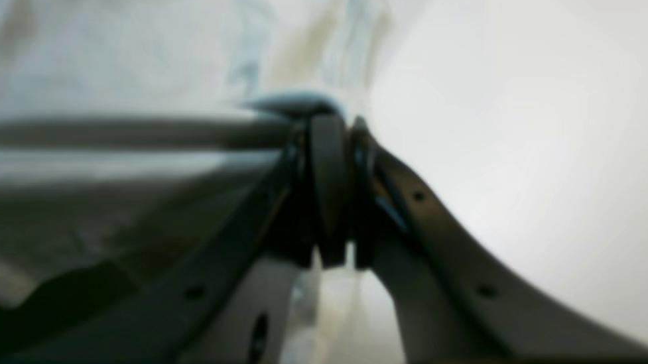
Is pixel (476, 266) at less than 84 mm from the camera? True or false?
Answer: True.
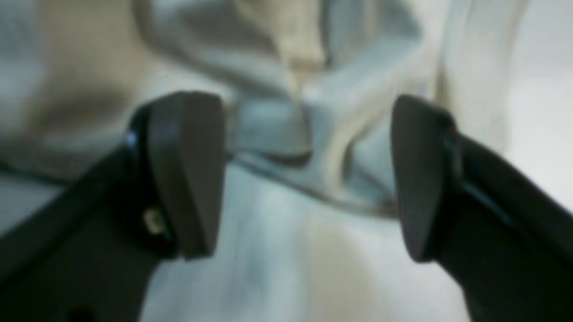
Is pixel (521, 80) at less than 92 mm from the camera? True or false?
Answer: False.
